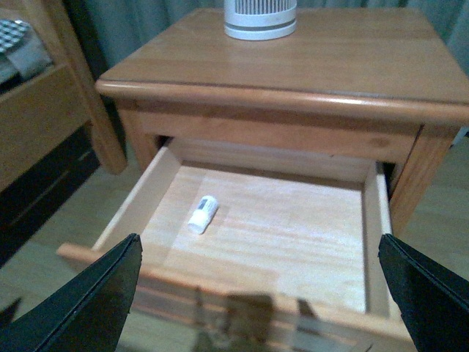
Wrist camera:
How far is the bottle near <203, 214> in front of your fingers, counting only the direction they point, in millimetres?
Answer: 283 millimetres
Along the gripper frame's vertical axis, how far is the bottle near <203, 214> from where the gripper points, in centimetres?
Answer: down by 19.9 centimetres
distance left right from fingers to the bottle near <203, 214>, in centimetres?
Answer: left by 5.7 centimetres
